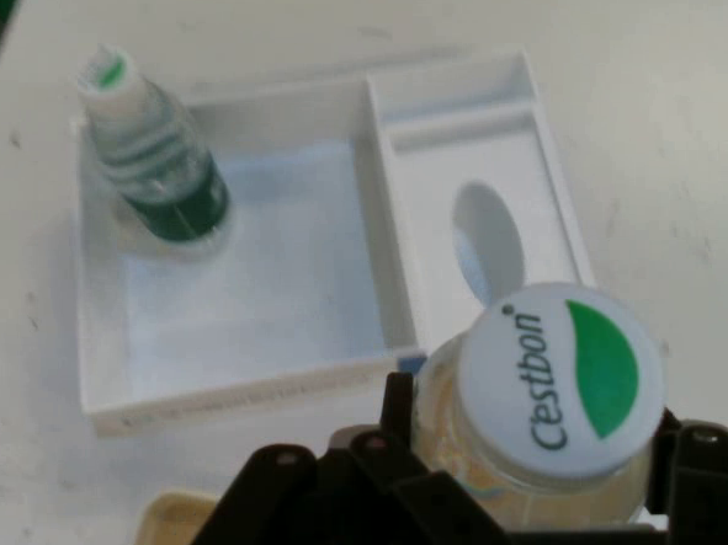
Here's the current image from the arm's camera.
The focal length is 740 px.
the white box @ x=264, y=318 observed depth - 51.2 centimetres
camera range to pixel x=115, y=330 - 49.4 centimetres
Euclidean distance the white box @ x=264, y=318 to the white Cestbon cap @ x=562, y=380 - 38.9 centimetres
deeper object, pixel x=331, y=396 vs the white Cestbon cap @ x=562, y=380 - pixel x=331, y=396
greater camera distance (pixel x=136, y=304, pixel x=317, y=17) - pixel x=317, y=17
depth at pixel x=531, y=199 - 48.7 centimetres
